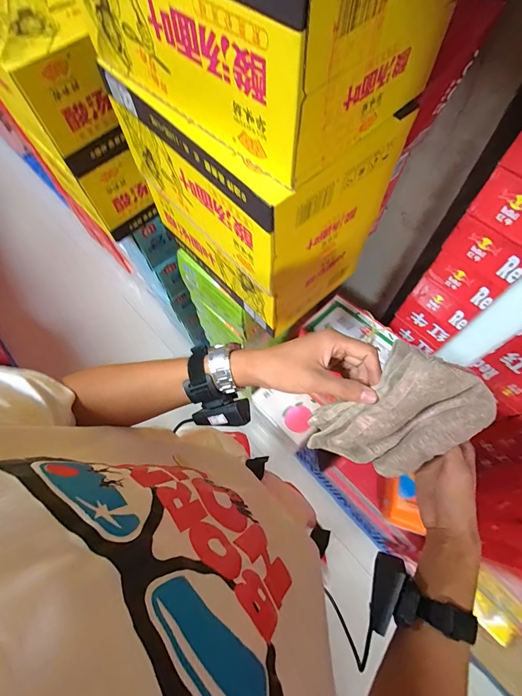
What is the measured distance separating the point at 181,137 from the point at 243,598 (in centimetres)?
52.8

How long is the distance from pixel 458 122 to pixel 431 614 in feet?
2.405

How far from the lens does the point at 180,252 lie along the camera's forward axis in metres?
0.853

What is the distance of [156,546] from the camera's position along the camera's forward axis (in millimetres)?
238

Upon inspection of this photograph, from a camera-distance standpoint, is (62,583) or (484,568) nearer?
(62,583)

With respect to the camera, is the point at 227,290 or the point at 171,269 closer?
the point at 227,290

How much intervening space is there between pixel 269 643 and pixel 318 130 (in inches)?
18.06

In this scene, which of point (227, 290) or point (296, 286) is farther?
point (227, 290)

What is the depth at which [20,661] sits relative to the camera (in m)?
0.138

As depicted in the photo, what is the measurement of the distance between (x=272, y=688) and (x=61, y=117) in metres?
0.821

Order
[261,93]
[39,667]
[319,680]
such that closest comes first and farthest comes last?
1. [39,667]
2. [319,680]
3. [261,93]

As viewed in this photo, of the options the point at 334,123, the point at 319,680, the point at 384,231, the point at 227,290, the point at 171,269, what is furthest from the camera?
the point at 171,269

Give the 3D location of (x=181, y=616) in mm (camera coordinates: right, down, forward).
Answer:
(-49, 165, 206)

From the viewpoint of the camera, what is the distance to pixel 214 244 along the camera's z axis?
2.123 feet

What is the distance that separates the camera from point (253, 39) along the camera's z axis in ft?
0.952

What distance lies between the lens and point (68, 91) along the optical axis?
57.0 cm

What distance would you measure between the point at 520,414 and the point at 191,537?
0.981 meters

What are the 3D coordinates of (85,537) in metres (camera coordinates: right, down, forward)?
(-0.109, 0.118, 0.208)

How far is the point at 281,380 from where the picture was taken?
35.7 cm

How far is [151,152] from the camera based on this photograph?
57.5 centimetres

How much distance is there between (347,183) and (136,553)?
1.598 ft

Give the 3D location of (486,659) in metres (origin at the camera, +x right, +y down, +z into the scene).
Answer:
(0.856, 1.180, 1.273)

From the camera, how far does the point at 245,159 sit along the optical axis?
0.417 meters
